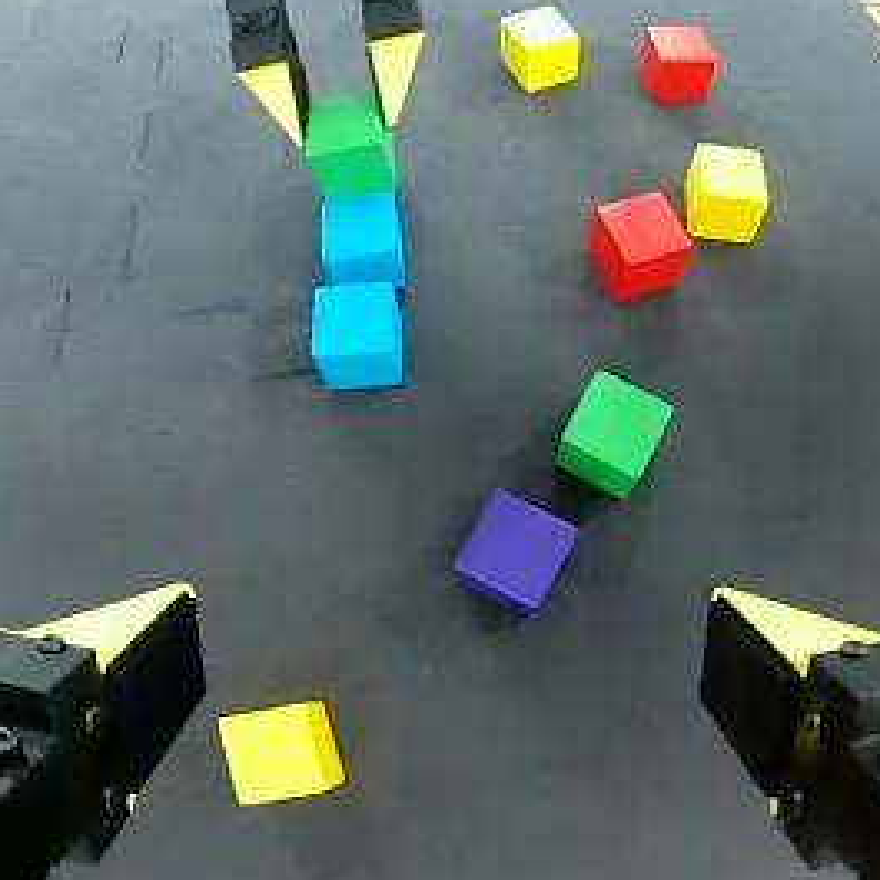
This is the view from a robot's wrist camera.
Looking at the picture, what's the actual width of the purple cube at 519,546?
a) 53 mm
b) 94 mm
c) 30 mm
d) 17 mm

c)

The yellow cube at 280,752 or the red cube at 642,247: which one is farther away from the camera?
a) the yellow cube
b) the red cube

b)

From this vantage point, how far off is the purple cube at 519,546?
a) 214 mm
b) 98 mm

a)

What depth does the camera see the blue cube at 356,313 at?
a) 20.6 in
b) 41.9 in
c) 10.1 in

c)

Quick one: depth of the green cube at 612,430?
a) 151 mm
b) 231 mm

b)

